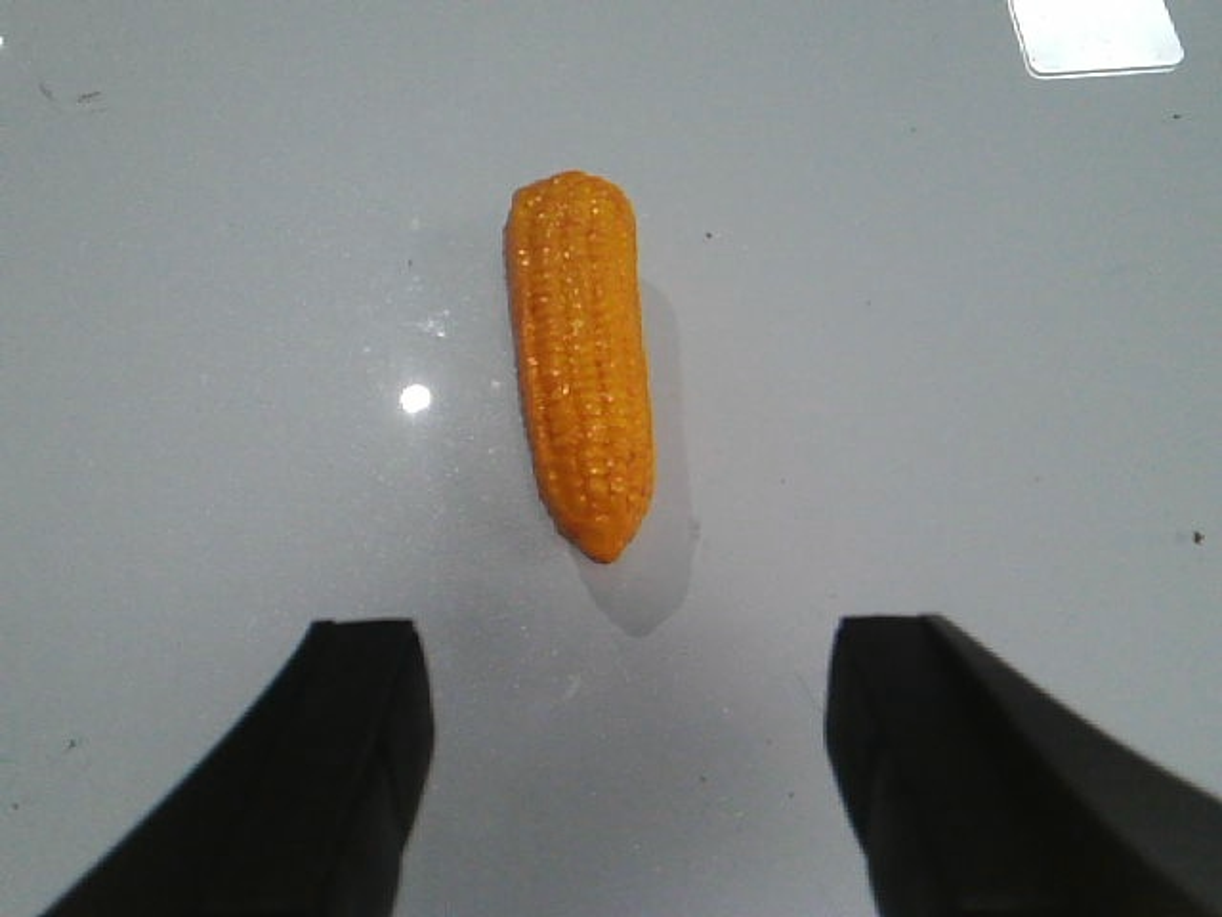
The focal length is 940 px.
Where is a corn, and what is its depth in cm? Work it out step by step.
Position in the image: (569, 230)
Edge pixels: (564, 172), (597, 561)
Span in pixels = sqrt((597 - 564)^2 + (561 - 172)^2) = 390 px
Actual span: about 13.0 cm
Depth = focal length * actual span / span in pixels = 940 * 13.0 / 390 = 31.3 cm
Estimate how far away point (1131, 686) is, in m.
0.269
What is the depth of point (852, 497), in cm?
30.0
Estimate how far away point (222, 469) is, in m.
0.321
